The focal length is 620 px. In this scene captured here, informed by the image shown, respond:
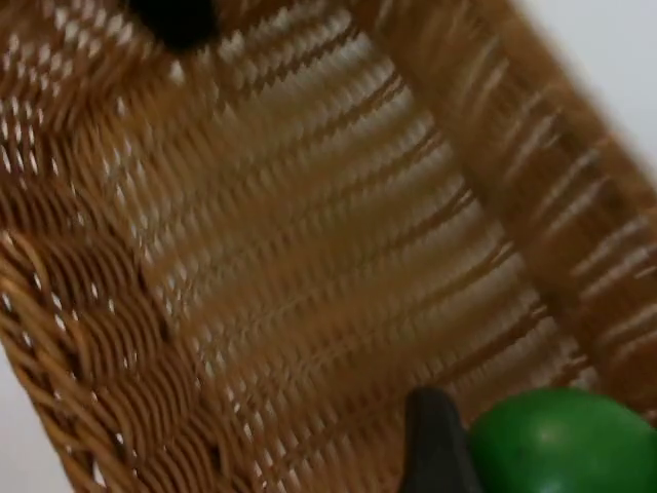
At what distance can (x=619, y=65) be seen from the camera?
1.254 feet

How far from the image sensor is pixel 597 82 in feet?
1.239

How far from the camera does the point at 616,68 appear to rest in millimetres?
382

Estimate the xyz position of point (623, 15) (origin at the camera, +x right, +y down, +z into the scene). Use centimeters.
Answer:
(18.5, -15.6, 39.5)

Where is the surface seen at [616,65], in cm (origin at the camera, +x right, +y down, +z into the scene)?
(17.5, -12.1, 38.2)

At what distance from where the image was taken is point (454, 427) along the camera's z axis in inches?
3.93

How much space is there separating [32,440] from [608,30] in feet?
1.309

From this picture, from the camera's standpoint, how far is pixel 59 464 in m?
0.299

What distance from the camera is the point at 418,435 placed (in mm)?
96

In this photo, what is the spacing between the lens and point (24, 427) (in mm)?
303

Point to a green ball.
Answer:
(559, 442)

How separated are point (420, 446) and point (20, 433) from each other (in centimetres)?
27.0

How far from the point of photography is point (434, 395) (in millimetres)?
115
